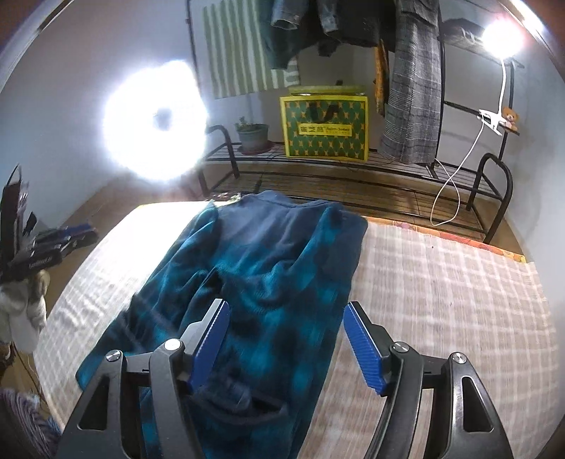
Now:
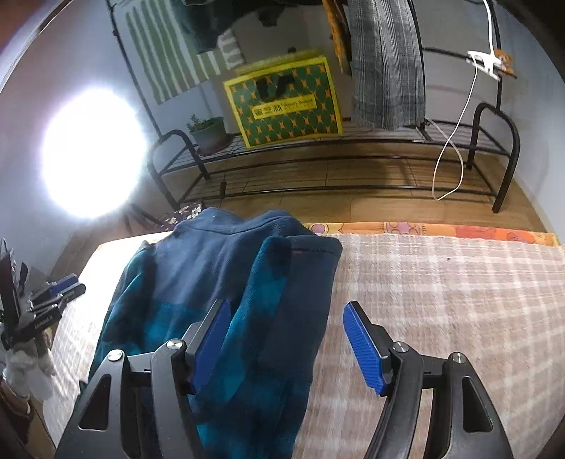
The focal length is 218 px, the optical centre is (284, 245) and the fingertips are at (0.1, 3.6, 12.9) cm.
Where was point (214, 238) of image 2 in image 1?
[279, 208]
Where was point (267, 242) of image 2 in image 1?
[327, 211]
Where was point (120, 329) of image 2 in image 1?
[188, 259]
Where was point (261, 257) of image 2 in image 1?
[324, 219]
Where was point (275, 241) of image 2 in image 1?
[333, 211]
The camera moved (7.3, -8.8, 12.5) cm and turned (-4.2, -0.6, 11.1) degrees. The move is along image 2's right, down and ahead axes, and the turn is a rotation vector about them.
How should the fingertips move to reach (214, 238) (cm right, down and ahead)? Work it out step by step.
In image 1: (279, 208)
Lens distortion: small
Corrected for the turn = (279, 208) rotated by (4.2, 0.6, -11.1) degrees = (273, 193)
Parallax in x = 273 − 214 = 59 px
Pixels from centre = 273 − 284 = -11 px
Depth = (focal length × move right − pixels from centre × move ahead) ÷ parallax = (218 × 7.3 − (-11) × 12.5) ÷ 59 = (1591.4 − (-137.5)) ÷ 59 = 1728.9 ÷ 59 = 29.3 cm
Right of the camera ≈ -9.8 cm
Down from the camera ≈ -0.9 cm
From the fingertips = (right, down, depth) − fingertips = (-9.8, -0.9, 29.3) − (0.1, 3.6, 12.9) = (-9.9, -4.5, 16.4) cm
Would closing now pinch that exact spot? no
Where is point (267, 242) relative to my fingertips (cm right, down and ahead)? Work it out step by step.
In image 1: (327, 211)
Lens distortion: small
Corrected for the turn = (327, 211) rotated by (4.2, 0.6, -11.1) degrees = (321, 186)
Parallax in y = 186 − 242 = -56 px
Pixels from centre = 186 − 245 = -59 px
Depth = (focal length × move down − pixels from centre × move ahead) ÷ parallax = (218 × (-8.8) − (-59) × 12.5) ÷ (-56) = (-1918.4 − (-737.5)) ÷ (-56) = -1180.9 ÷ (-56) = 21.1 cm
Right of the camera = (x − centre x) × depth ÷ focal length = (267 − 284) × 21.1 ÷ 218 = -1.6 cm
Down from the camera = (y − centre y) × depth ÷ focal length = (242 − 245) × 21.1 ÷ 218 = -0.3 cm
From the fingertips = (right, down, depth) − fingertips = (-1.6, -0.3, 21.1) − (0.1, 3.6, 12.9) = (-1.7, -3.9, 8.2) cm
Would closing now pinch that exact spot? no
